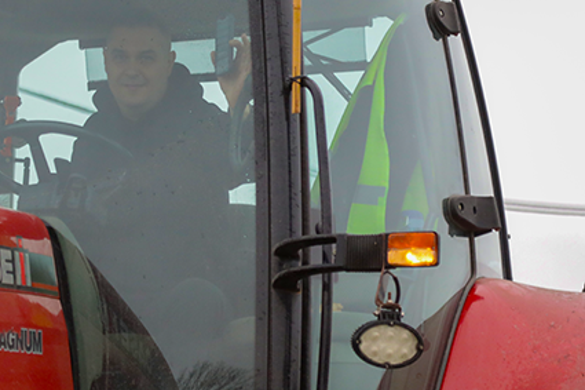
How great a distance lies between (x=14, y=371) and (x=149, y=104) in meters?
0.93

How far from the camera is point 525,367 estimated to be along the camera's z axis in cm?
697

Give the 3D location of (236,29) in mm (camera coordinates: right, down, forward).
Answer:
(-132, -385, 6442)

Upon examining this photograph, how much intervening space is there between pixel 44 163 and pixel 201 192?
38 cm

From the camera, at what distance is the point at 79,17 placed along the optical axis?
21.6ft

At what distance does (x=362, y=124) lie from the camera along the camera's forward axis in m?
7.00

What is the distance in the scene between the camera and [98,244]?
6268 millimetres

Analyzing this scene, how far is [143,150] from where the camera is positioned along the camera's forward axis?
6.37 metres

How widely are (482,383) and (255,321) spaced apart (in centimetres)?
97

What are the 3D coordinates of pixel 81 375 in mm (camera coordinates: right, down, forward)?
(-466, 399, 6126)

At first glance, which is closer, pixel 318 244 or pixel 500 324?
pixel 318 244

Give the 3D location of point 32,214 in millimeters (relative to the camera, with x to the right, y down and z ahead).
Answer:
(-590, 44, 6270)

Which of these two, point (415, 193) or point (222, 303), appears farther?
point (415, 193)

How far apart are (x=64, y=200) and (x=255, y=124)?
472 millimetres

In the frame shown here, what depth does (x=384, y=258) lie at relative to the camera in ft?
20.0

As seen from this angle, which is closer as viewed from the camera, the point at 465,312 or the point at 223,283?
the point at 223,283

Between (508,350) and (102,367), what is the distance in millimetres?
1346

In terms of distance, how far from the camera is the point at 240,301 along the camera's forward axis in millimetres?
6194

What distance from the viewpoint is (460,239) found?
764 cm

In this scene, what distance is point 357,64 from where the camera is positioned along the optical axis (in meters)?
7.13

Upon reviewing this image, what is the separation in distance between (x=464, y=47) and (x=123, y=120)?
6.81 ft
